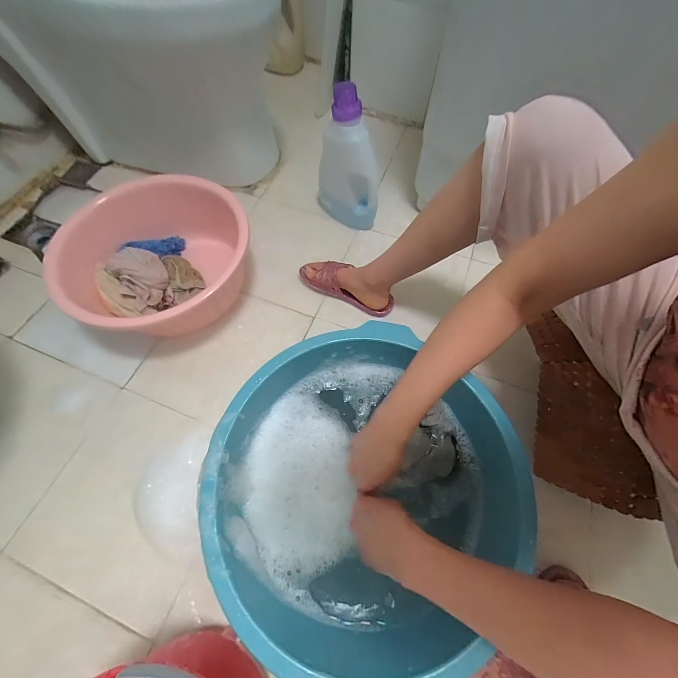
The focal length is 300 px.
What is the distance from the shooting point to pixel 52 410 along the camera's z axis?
57.9 centimetres

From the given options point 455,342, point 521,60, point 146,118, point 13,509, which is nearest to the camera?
point 455,342

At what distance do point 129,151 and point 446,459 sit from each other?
3.728 ft

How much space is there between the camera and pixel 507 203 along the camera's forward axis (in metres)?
0.37

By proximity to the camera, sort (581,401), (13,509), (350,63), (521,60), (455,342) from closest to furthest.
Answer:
(455,342)
(521,60)
(581,401)
(13,509)
(350,63)

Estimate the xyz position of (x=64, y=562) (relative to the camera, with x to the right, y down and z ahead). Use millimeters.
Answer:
(-442, 360, 481)

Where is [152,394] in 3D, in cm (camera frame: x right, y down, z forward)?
(-37.9, 11.2, 60.6)

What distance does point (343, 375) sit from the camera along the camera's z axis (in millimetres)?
500

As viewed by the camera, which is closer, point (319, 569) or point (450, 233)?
point (319, 569)

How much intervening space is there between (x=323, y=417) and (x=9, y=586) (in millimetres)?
556

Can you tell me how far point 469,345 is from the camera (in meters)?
0.32

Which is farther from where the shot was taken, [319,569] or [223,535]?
[319,569]

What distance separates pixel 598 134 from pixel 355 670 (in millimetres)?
586

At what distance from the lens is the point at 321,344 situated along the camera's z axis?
1.453ft

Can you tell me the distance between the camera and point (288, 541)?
401 mm

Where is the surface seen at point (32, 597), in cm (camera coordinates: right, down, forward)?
(-47.2, 39.8, 46.0)

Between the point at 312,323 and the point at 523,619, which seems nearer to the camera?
the point at 523,619

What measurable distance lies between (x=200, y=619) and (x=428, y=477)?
0.41m

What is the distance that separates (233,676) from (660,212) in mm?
620

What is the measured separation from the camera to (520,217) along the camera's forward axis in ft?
1.23

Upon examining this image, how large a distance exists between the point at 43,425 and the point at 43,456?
0.189 ft

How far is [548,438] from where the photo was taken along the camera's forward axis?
49.0cm

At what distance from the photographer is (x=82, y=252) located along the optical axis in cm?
60.9
